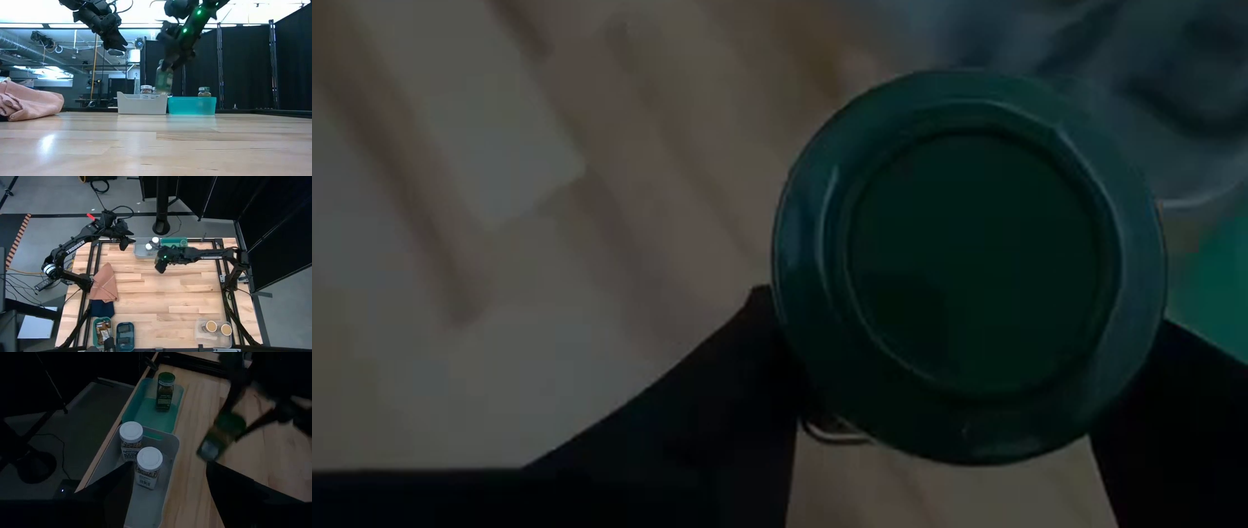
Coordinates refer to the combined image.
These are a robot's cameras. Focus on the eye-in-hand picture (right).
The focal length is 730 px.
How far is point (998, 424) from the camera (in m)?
0.076
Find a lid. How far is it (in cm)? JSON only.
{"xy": [971, 263], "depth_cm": 7.8}
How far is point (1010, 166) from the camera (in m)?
0.082
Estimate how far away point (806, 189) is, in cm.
8.0
